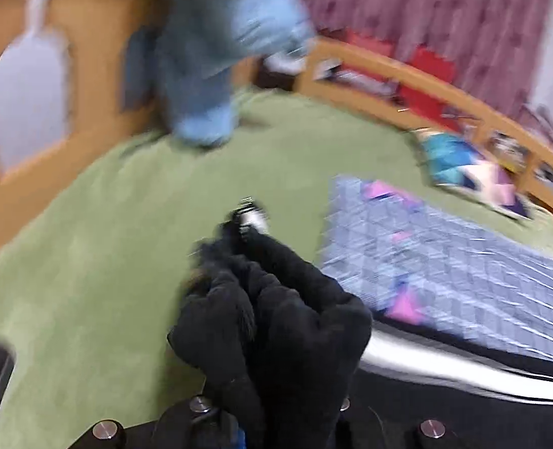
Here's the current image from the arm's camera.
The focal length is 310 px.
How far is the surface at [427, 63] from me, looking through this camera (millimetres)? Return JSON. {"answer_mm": 1789}
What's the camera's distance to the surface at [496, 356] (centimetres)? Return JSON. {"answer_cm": 26.3}
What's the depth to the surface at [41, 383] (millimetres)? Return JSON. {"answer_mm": 155}
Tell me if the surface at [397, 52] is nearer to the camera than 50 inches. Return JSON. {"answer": false}
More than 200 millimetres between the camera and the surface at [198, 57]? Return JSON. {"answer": true}
